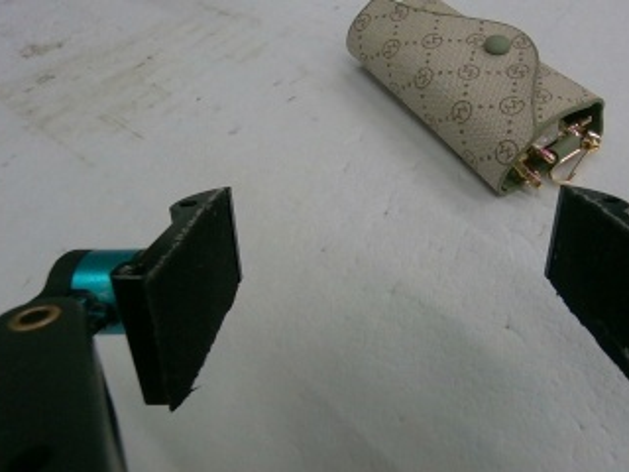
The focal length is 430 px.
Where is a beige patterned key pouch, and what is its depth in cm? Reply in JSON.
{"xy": [512, 113], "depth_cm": 15.0}
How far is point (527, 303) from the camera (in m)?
0.14
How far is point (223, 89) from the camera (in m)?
0.20
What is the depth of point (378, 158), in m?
0.18
